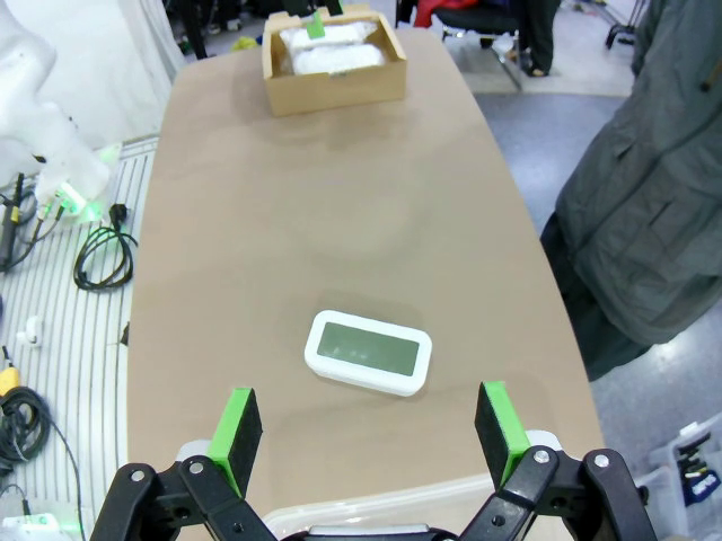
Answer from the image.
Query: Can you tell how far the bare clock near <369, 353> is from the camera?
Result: 443 millimetres
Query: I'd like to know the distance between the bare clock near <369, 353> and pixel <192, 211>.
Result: 368 millimetres
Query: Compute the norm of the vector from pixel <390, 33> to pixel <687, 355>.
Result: 1735 millimetres
